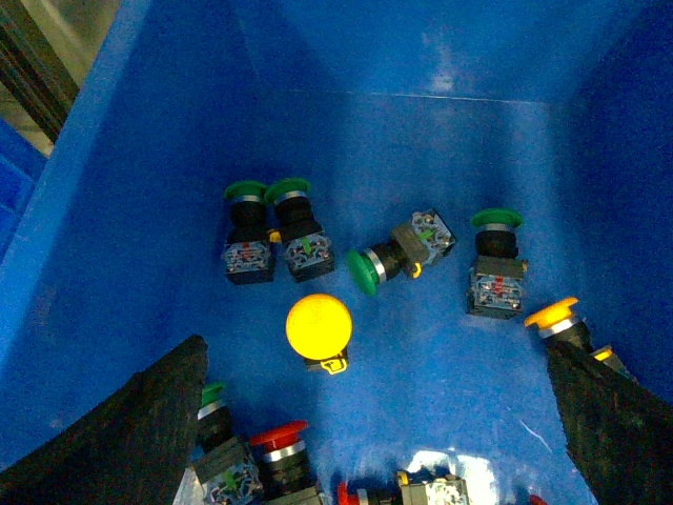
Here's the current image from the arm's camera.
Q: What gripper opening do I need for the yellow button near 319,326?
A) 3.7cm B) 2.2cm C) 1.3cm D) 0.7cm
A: A)
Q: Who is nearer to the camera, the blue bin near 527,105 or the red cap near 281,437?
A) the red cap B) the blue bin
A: A)
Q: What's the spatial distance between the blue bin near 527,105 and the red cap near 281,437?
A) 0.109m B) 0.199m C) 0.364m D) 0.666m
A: C)
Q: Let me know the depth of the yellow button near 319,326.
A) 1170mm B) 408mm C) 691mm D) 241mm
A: D)
